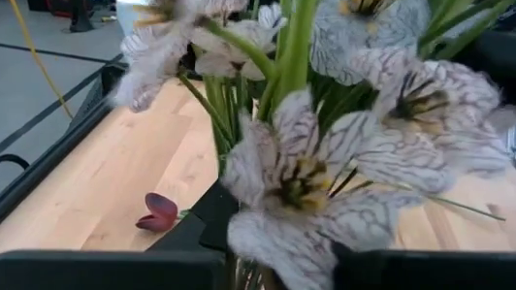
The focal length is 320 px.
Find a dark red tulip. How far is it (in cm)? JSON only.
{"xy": [157, 212], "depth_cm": 37.7}
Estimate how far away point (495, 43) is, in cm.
13.4
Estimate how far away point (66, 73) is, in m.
2.883
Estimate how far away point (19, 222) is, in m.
0.386
